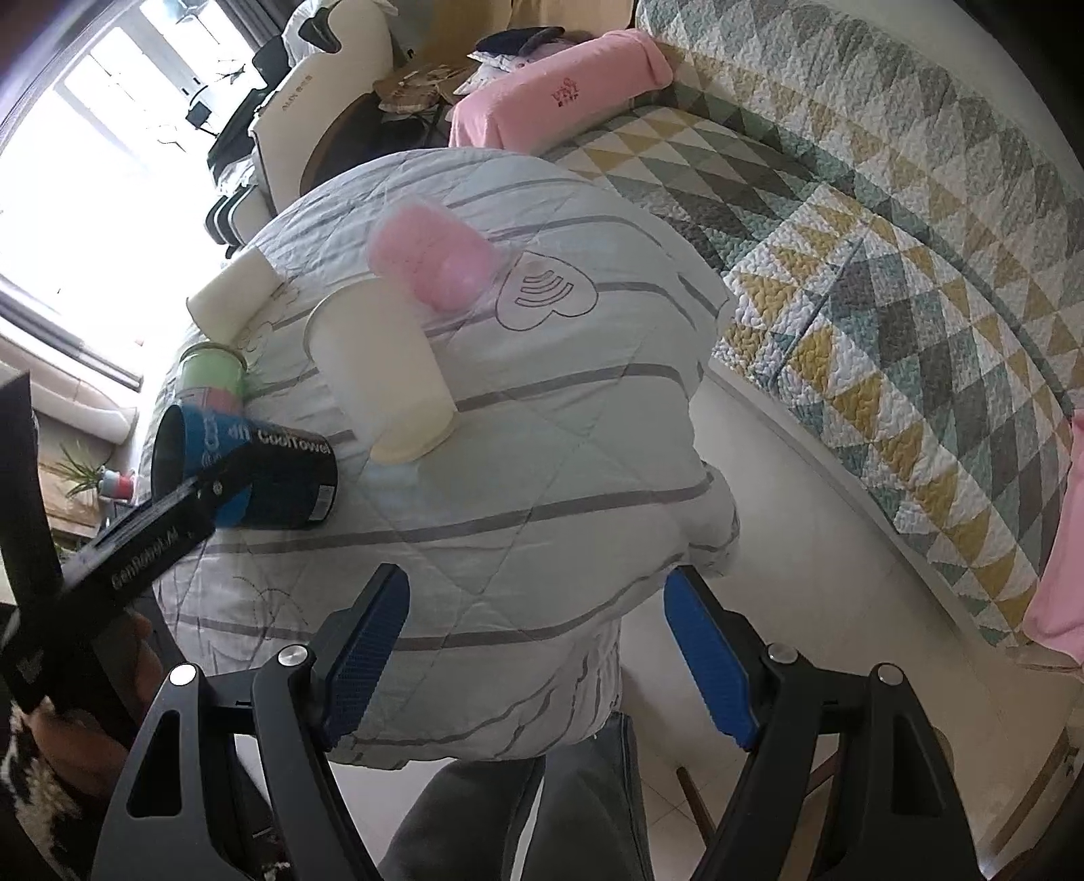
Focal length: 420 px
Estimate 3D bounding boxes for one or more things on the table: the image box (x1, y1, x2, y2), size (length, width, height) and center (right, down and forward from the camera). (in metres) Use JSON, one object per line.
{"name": "white cup", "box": [304, 278, 457, 464], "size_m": [0.088, 0.059, 0.066], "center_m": [-0.083, -0.037, 0.216]}

